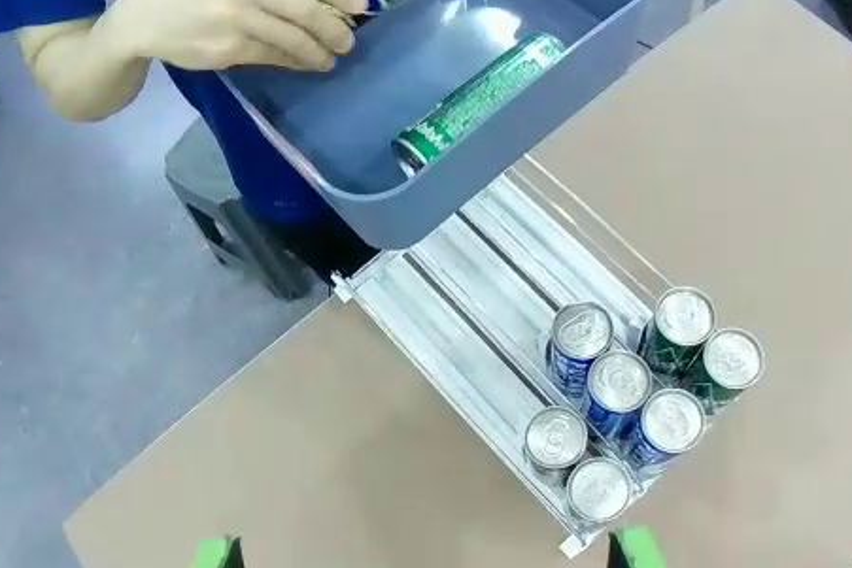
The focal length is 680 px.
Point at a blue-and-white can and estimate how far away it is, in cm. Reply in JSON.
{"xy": [616, 389], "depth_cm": 52.4}
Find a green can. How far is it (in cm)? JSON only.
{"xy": [435, 140], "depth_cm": 43.7}
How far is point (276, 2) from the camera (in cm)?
37.0
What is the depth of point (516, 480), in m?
0.655
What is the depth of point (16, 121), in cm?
221.8
